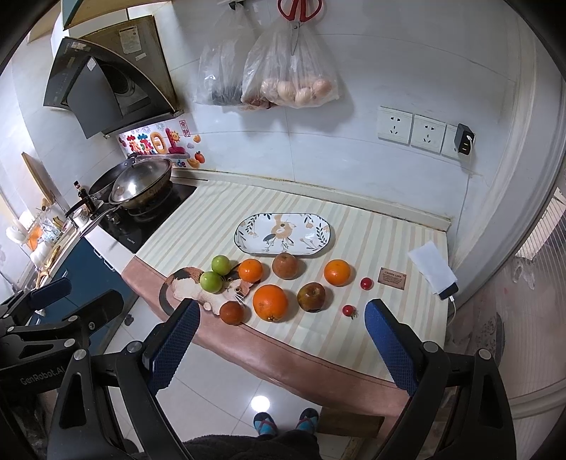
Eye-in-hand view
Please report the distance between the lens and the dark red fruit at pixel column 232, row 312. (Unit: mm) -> 461 mm
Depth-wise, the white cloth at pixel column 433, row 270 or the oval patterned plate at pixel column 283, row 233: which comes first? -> the white cloth
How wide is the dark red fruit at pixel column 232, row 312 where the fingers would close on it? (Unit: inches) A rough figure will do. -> 2 in
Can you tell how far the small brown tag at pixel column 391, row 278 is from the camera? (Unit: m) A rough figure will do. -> 0.51 m
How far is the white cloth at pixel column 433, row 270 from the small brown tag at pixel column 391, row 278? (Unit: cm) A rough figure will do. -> 13 cm
